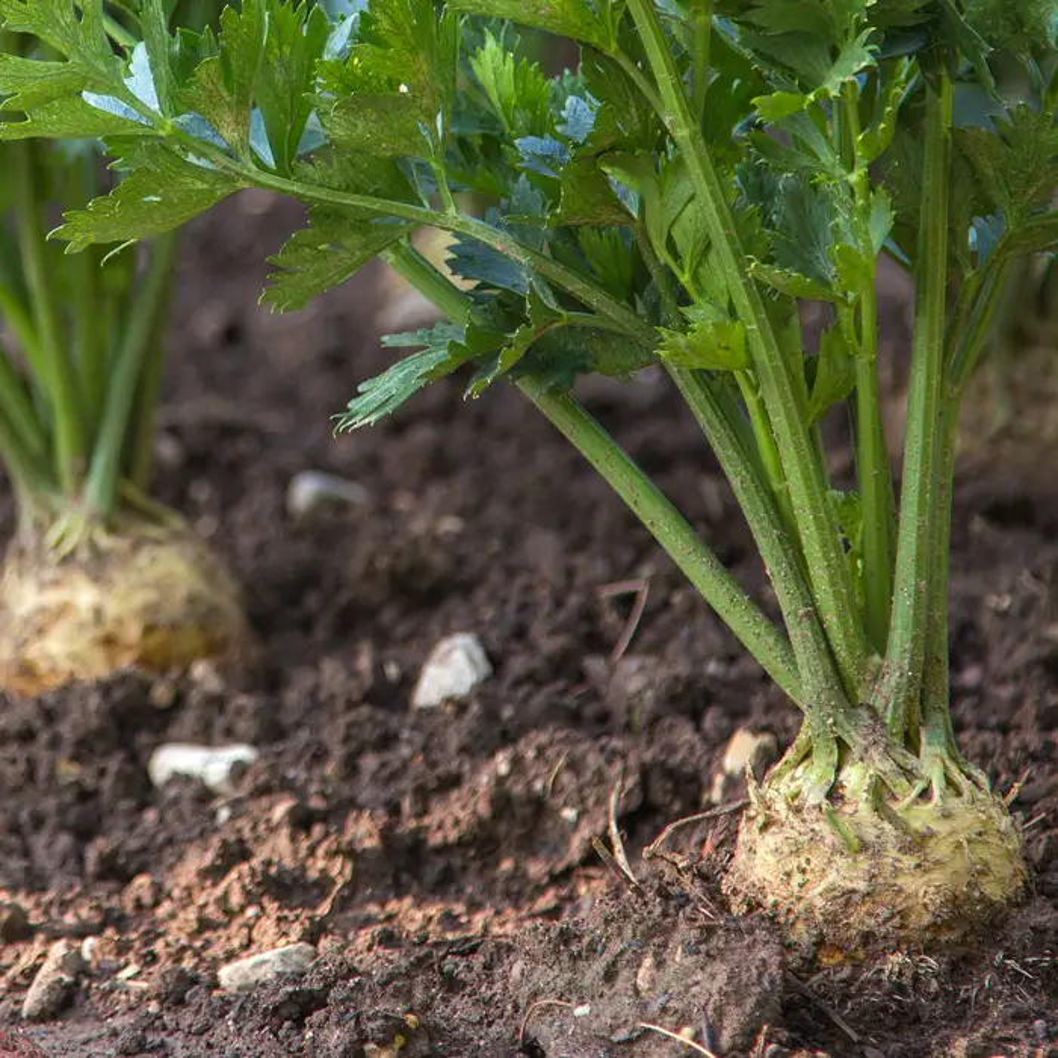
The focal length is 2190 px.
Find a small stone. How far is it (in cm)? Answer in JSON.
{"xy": [200, 764], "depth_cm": 100.5}
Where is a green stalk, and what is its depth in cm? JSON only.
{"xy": [922, 430], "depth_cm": 75.1}
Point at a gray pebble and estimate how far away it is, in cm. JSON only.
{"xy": [266, 968], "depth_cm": 81.9}
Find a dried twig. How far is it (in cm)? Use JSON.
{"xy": [617, 832], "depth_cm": 82.6}
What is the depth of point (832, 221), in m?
0.74
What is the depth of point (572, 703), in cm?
101.7
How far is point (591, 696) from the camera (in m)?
1.04
